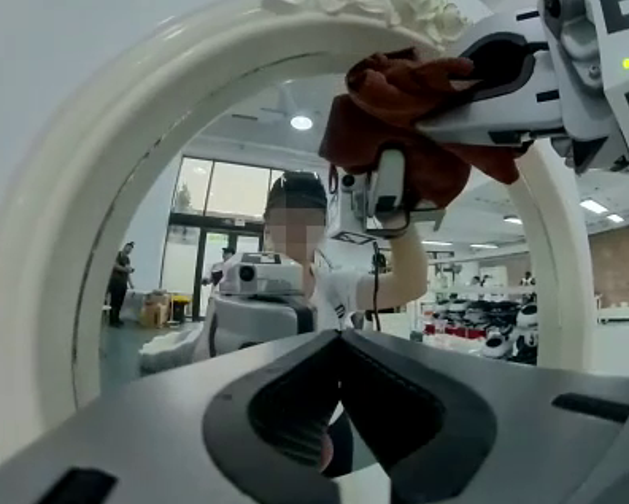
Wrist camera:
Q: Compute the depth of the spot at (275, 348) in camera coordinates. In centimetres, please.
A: 9.7
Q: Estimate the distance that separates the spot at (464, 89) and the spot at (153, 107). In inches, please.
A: 7.0
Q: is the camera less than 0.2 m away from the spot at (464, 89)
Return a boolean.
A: true
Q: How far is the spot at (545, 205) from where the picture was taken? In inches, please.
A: 8.0
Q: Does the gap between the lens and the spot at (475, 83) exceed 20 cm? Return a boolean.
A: false
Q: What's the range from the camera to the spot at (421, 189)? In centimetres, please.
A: 19.0
